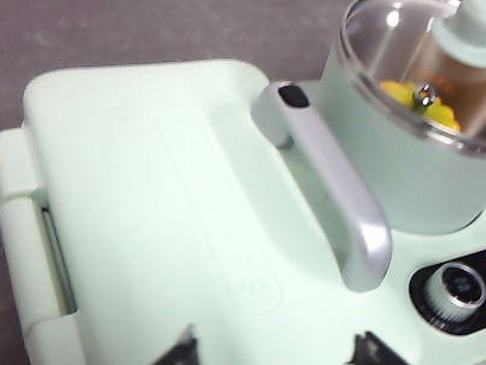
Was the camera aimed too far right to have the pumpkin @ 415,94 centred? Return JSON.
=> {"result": "no"}
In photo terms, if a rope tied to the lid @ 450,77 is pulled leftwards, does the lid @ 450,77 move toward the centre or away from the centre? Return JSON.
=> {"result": "toward the centre"}
